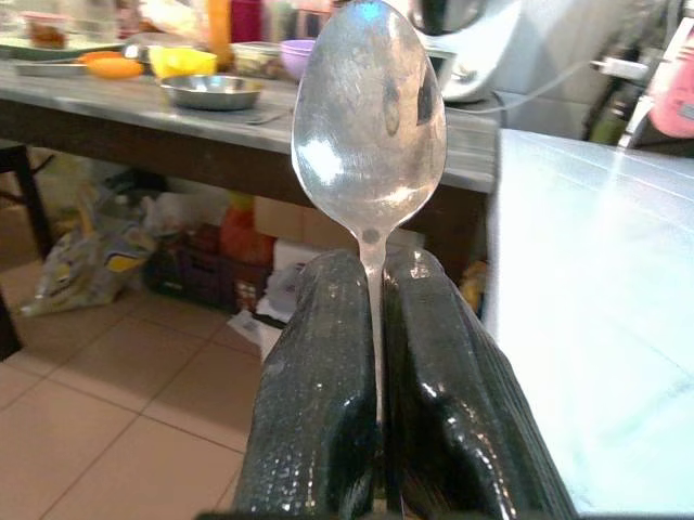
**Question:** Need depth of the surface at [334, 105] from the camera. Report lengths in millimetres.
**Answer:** 113 millimetres

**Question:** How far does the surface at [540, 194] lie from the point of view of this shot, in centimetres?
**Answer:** 47.0 centimetres

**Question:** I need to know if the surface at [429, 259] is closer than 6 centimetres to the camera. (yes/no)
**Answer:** no

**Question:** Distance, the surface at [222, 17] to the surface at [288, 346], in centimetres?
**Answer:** 105.1 centimetres

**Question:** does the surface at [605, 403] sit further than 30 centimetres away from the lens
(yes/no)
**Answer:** no

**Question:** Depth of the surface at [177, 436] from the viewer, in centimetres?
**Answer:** 97.8 centimetres

